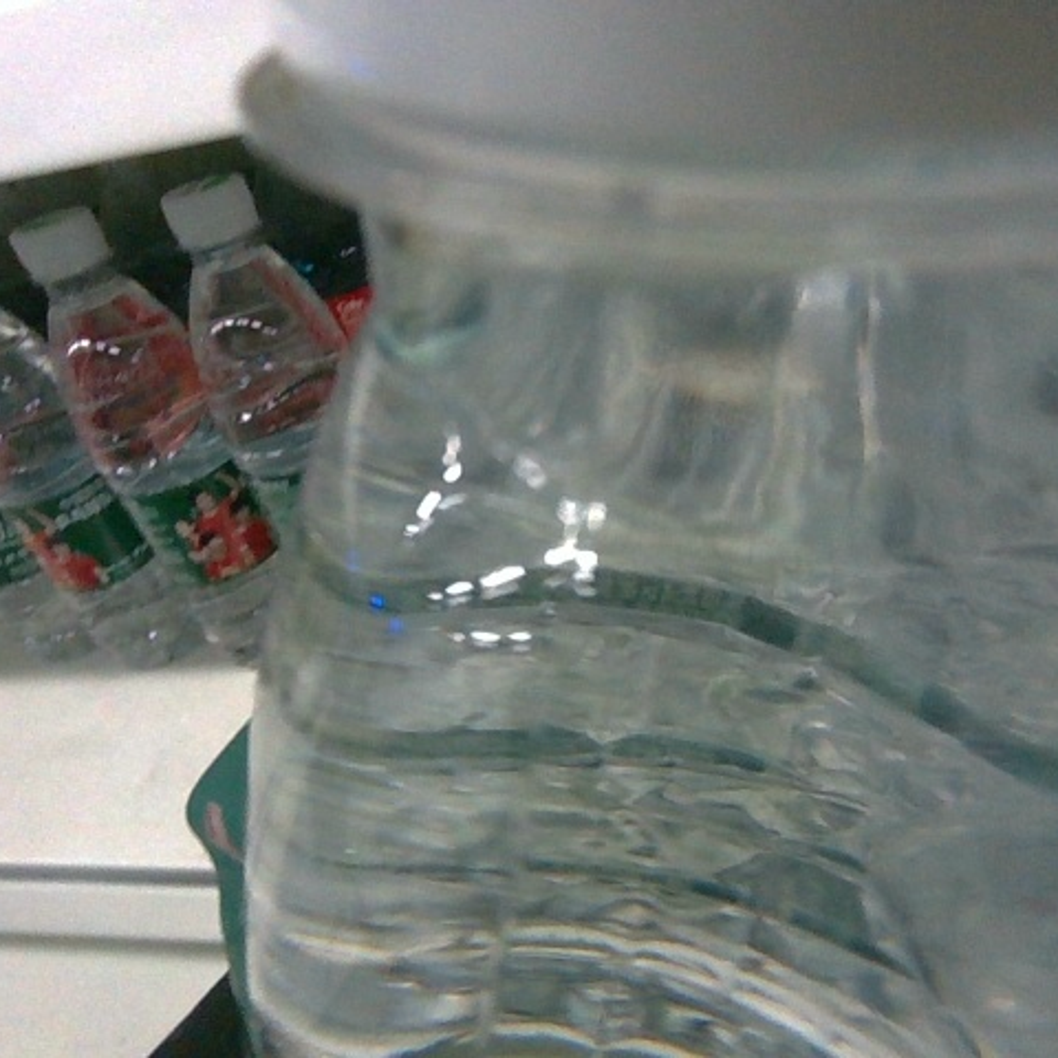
Next: overall length of the bottle at (128, 375). Use millimetres. Just the number. 215
Estimate depth: the bottle at (128, 375). Use millimetres. Just the number. 356
How wide do my fingers need to spread to hold the bottle at (128, 375)? Use millimetres. Just the number. 53
